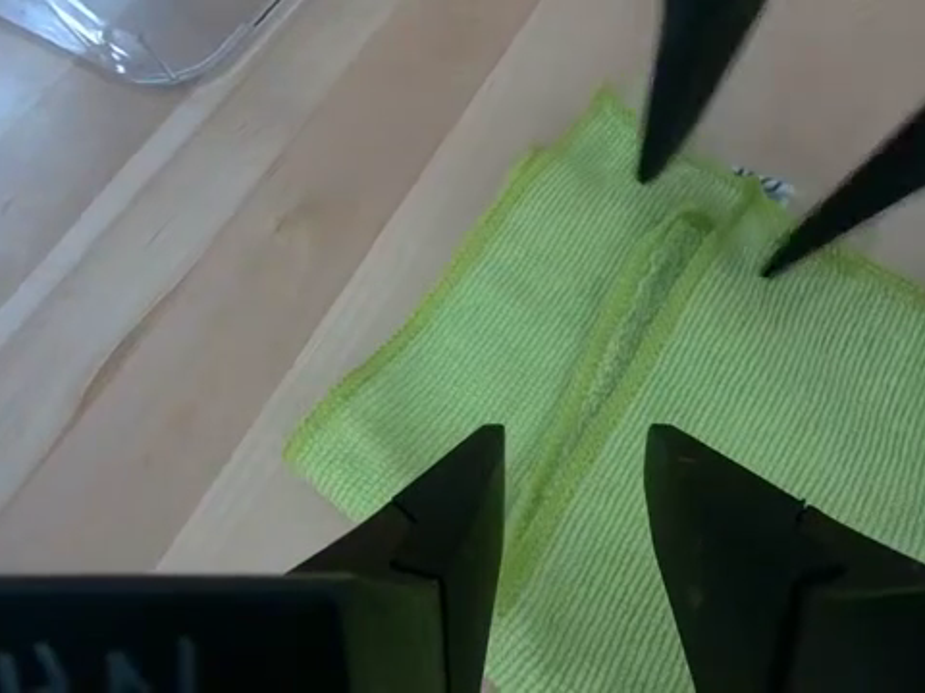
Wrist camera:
Query: Which way is the raised ridge located at 638,310 from the gripper, left or right?
Result: right
Query: How far up or down in the gripper frame must the TCP shift to be aligned with the raised ridge located at 638,310?
Result: up by 3 mm
Query: How far does the TCP still need to travel forward to reach the level of the raised ridge located at 638,310?
Result: roughly 85 mm
